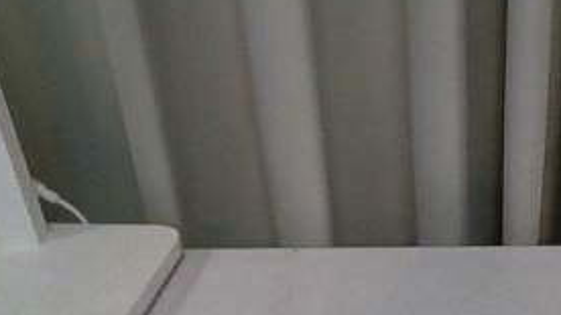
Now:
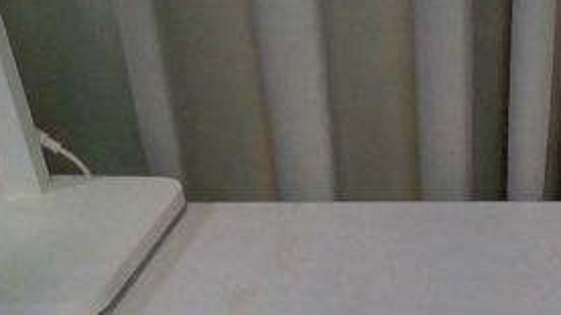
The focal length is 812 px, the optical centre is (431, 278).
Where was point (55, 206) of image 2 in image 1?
[53, 259]
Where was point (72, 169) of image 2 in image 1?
[69, 218]
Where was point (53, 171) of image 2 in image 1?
[50, 220]
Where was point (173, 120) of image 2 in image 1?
[170, 167]
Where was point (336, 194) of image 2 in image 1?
[333, 236]
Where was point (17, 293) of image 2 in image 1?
out of view
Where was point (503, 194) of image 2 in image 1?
[498, 234]
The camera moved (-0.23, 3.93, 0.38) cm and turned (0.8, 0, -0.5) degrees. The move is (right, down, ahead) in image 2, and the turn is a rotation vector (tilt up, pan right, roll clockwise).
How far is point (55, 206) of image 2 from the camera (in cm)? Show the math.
Same point in image 1: (53, 259)
Lens distortion: small
With the camera's turn undone = (53, 259) rotated by (-0.8, 0, 0.5) degrees = (53, 267)
Shift in y = 267 - 206 = 61 px
Pixels from centre = 267 - 278 = -11 px
Depth = (focal length × move down - pixels from centre × move ahead) / shift = (812 × 3.93 - (-11) × 0.38) / 61 = (3191.16 - (-4.18)) / 61 = 3195.34 / 61 = 52.4 cm
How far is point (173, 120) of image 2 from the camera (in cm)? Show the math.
Same point in image 1: (170, 167)
Lens distortion: small
With the camera's turn undone = (170, 167) rotated by (-0.8, 0, 0.5) degrees = (171, 176)
Shift in y = 176 - 120 = 56 px
Pixels from centre = 176 - 278 = -102 px
Depth = (focal length × move down - pixels from centre × move ahead) / shift = (812 × 3.93 - (-102) × 0.38) / 56 = (3191.16 - (-38.76)) / 56 = 3229.92 / 56 = 57.7 cm
